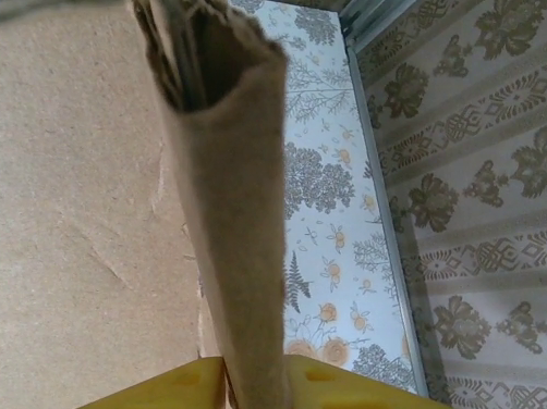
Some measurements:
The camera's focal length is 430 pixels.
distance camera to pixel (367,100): 0.589 meters
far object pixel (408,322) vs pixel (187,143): pixel (408,322)
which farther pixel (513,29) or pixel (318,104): pixel (318,104)
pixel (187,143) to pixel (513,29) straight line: 0.462 meters
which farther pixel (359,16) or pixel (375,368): pixel (359,16)
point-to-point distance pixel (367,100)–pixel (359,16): 0.107 meters
